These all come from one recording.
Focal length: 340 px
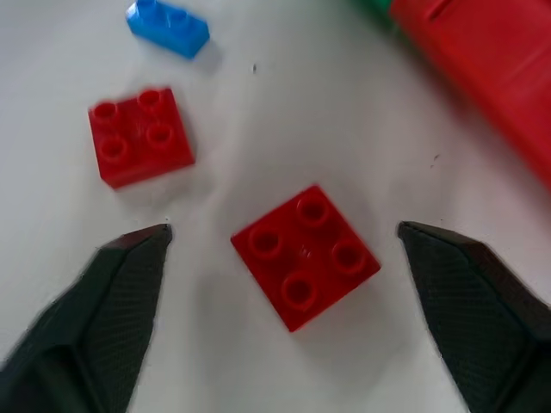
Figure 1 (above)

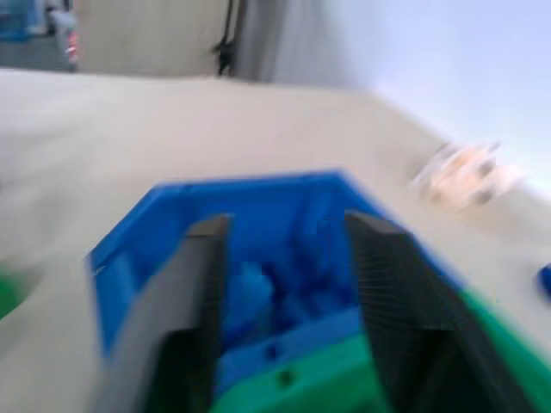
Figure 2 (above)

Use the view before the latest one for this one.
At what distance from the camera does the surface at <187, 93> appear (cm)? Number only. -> 15.6
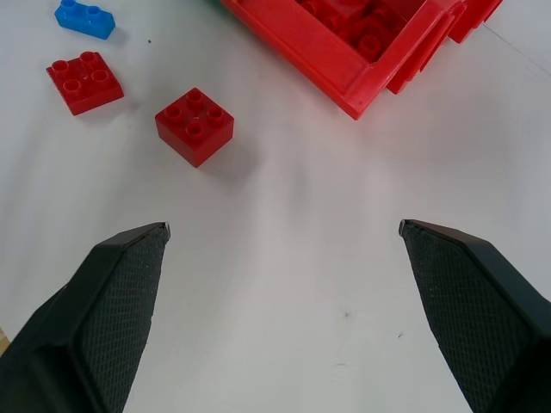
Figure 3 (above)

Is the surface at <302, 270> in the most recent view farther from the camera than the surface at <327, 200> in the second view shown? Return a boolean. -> false
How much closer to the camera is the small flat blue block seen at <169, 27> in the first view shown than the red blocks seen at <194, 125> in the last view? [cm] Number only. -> 3.5
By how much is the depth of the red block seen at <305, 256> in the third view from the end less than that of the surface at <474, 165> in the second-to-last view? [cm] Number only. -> 32.7
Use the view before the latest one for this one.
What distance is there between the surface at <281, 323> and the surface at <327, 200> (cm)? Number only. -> 10.0
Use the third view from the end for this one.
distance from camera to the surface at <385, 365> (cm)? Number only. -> 10.8
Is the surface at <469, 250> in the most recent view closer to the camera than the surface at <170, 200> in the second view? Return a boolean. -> true
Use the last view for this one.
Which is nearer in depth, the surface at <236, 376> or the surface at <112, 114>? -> surface at <236, 376>
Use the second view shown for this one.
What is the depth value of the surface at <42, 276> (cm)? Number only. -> 23.7
